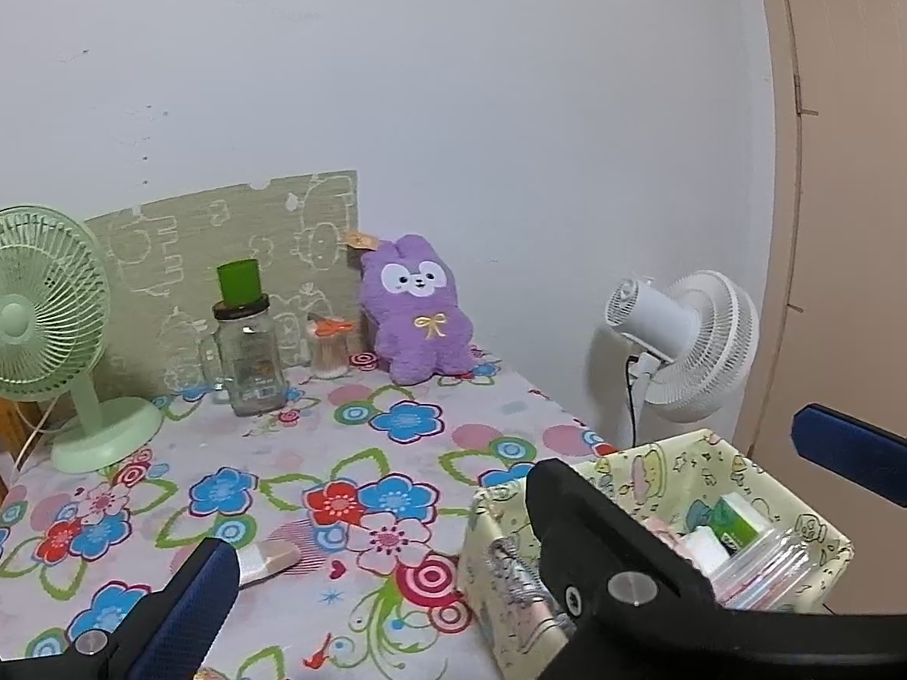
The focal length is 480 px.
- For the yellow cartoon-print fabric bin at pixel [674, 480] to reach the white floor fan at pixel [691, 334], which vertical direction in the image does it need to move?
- Up
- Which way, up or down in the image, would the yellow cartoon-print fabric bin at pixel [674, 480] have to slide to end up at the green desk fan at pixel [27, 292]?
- Up
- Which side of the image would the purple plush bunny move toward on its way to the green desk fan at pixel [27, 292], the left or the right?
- Left
